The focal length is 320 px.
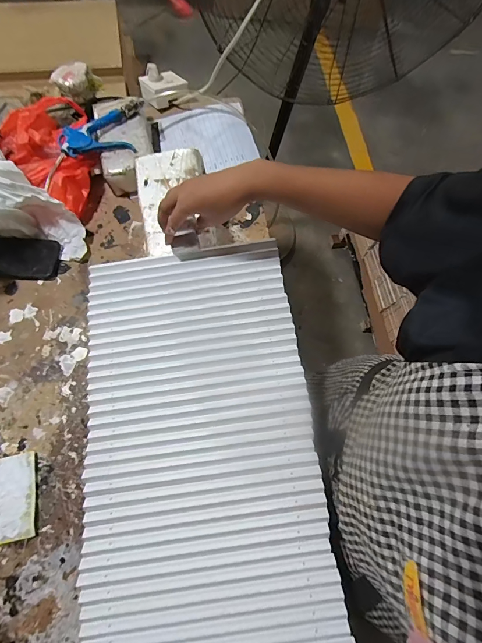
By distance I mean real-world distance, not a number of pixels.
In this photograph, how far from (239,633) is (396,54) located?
1.11 meters

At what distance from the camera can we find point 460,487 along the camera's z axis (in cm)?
20.8

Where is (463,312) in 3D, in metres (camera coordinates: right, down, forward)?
(0.176, -0.007, 0.257)

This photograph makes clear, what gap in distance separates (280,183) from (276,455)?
339mm

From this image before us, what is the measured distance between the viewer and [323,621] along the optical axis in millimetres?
352

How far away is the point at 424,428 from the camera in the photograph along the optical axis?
22.7 cm

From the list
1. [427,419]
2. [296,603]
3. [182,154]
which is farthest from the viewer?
[182,154]

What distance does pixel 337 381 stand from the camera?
52.7 cm

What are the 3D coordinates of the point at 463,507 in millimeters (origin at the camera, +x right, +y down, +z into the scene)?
(139, 116, 203)

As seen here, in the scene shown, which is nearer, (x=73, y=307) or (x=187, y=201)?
(x=187, y=201)

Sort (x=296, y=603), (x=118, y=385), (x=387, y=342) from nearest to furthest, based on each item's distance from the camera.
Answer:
(x=296, y=603) → (x=118, y=385) → (x=387, y=342)

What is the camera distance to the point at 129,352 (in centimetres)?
45.8

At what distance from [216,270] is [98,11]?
1462 mm

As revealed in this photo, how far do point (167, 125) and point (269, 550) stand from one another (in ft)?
2.63

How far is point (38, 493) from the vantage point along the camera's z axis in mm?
476

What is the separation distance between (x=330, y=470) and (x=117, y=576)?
0.28m

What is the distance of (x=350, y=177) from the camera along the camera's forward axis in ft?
1.28

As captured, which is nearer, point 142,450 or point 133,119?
point 142,450

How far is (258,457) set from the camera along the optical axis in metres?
0.41

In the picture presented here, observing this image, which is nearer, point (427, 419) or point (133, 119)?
point (427, 419)

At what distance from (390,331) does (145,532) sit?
108.4cm

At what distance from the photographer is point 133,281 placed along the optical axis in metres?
0.49

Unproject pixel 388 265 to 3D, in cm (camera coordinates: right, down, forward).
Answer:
(16.7, -6.3, 36.7)
